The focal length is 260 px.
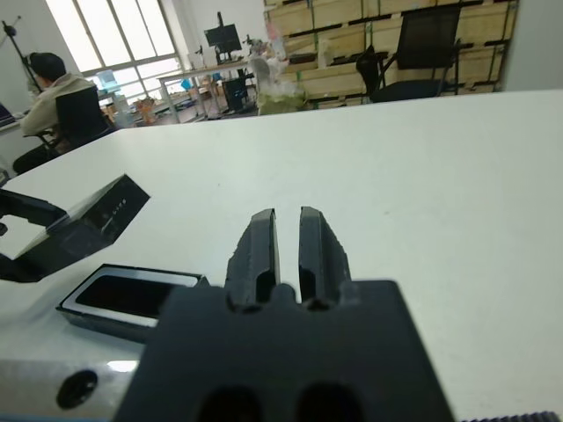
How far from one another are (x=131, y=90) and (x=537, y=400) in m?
4.91

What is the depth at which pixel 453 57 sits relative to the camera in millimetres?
1911

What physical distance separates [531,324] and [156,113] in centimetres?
463.1

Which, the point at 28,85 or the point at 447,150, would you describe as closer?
the point at 447,150

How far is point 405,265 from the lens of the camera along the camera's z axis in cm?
19.8

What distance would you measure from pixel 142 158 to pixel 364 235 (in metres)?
0.54

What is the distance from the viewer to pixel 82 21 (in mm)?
3154

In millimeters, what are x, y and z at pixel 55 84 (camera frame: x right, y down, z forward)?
(-1643, -987, 1773)

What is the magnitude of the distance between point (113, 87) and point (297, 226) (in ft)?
14.91

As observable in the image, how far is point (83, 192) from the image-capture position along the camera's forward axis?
1.495ft

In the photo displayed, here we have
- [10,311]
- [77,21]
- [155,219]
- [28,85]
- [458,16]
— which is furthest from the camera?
[77,21]

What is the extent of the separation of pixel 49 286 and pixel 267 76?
2877 millimetres

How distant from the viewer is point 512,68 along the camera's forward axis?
1967 mm

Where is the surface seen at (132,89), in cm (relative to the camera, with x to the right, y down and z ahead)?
(-234.8, -202.6, 384.5)

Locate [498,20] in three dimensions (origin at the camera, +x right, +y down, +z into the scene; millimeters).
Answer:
(1591, -1574, 1921)

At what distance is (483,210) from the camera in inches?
9.20

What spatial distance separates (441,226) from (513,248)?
0.05 metres

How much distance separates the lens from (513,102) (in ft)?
1.52

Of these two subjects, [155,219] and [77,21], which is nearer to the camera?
[155,219]

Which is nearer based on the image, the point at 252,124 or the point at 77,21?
the point at 252,124

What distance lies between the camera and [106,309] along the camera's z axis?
0.18 meters

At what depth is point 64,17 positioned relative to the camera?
296.4cm

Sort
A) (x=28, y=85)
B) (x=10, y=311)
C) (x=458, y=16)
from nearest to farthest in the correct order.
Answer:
1. (x=10, y=311)
2. (x=458, y=16)
3. (x=28, y=85)
